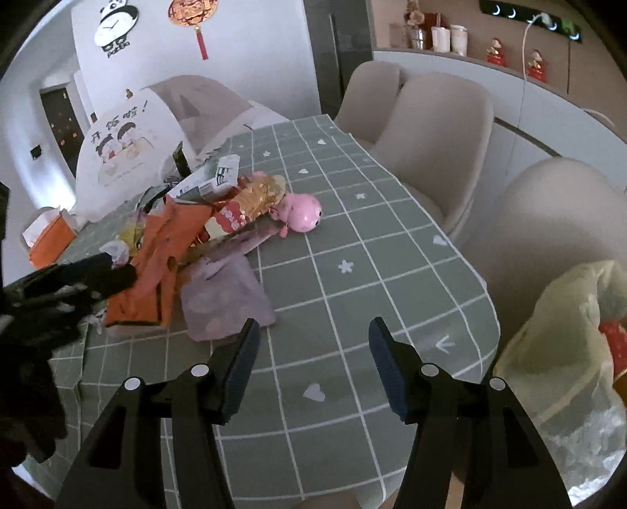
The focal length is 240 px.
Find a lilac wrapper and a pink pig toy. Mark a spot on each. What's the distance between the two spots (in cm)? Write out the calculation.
Lilac wrapper: pixel (223, 302), depth ≈ 19.1 cm
Pink pig toy: pixel (302, 212), depth ≈ 22.4 cm
Gap across the image ≈ 10.3 cm
Depth gap = 22.4 − 19.1 = 3.3 cm
Total distance = √(gap across the image² + depth gap²) = √(10.3² + 3.3²) = 10.8 cm
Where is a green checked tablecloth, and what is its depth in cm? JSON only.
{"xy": [353, 274], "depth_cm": 20.7}
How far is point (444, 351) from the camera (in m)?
0.15
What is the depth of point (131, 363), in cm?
17.0
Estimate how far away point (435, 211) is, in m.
0.73
